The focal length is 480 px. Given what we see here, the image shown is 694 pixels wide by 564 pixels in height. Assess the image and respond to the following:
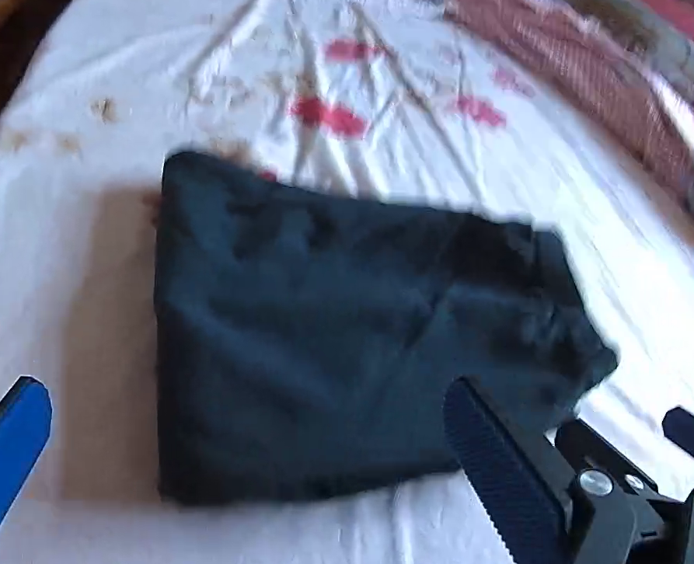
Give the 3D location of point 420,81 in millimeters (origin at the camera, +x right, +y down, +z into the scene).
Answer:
(126, -310, 708)

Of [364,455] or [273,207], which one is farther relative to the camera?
[273,207]

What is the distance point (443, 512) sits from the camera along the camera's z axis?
29.1 centimetres

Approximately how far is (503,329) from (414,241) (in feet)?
0.309

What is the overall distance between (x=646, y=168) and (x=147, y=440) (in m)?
0.963

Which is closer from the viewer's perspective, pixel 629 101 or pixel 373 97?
pixel 373 97

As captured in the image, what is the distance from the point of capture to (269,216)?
1.125 ft

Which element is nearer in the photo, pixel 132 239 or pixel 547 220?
pixel 132 239

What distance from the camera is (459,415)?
4.33 inches

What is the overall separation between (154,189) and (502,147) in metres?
0.484

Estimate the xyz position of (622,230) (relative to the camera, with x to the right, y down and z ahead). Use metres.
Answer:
(0.411, -0.066, 0.620)

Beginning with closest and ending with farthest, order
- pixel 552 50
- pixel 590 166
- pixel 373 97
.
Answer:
pixel 373 97, pixel 590 166, pixel 552 50

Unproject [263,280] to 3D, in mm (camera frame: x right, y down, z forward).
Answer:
(-54, -1, 308)

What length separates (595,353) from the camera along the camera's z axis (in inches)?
12.67

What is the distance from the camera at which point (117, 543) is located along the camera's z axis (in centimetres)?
21.2

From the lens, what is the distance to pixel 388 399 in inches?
10.73

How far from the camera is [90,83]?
0.456m

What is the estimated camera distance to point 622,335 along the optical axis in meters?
0.467

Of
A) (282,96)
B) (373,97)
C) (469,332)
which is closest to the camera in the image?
(469,332)

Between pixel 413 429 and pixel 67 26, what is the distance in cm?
68.4

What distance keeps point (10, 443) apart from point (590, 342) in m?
0.358

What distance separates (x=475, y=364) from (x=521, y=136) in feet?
1.684

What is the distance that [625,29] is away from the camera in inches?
58.17
